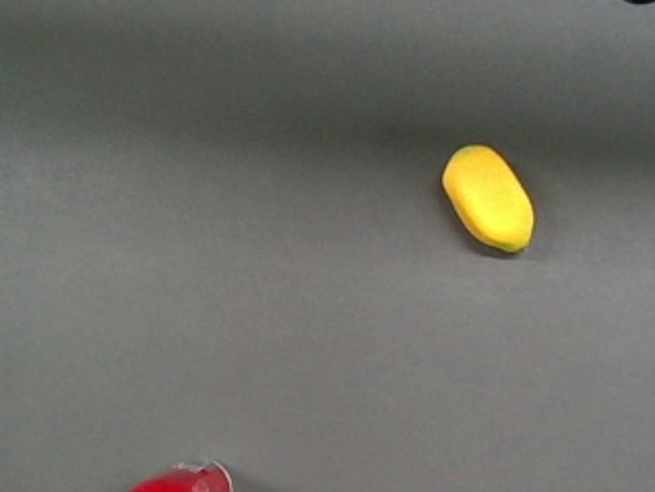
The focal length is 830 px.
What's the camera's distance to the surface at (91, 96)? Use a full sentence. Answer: In camera coordinates, the surface at (91, 96) has a depth of 67.2 centimetres.
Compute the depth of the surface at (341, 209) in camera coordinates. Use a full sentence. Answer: From the look of it, the surface at (341, 209) is 64.2 centimetres from the camera.
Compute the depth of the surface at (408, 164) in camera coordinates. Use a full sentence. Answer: From where the picture was taken, the surface at (408, 164) is about 64.1 centimetres away.
